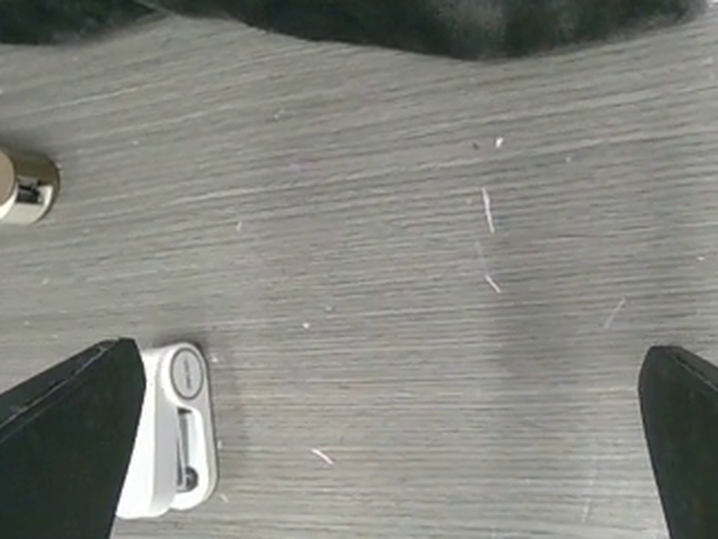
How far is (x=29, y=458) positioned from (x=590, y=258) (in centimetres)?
22.6

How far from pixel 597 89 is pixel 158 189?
0.189 meters

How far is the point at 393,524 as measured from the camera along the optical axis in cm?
32.5

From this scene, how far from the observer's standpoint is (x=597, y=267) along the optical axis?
296 millimetres

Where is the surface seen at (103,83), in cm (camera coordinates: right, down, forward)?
(-11.4, -8.3, 39.4)

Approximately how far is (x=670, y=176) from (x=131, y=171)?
0.226 metres

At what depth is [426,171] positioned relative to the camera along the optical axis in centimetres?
32.5

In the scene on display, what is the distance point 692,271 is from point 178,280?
0.206 m

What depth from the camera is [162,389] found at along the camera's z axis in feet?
1.111

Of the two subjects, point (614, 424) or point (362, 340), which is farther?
point (362, 340)

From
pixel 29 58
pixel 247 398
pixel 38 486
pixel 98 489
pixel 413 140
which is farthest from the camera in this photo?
pixel 29 58

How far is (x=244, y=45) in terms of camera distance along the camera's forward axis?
36.2 centimetres

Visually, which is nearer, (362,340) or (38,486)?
(38,486)

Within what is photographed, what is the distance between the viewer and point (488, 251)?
31.3 cm

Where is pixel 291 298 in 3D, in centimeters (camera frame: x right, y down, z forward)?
(-2.6, 1.1, 34.7)

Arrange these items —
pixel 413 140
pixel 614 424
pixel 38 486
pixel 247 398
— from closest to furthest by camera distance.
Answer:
pixel 38 486
pixel 614 424
pixel 413 140
pixel 247 398

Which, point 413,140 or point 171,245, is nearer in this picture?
point 413,140

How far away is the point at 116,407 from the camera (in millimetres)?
140

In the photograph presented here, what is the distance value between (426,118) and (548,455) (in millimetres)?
130

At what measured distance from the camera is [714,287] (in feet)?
0.917

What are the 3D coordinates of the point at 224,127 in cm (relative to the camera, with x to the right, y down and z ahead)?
(-5.5, -5.9, 36.5)

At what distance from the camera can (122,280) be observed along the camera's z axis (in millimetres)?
384

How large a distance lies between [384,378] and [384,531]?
0.057 meters
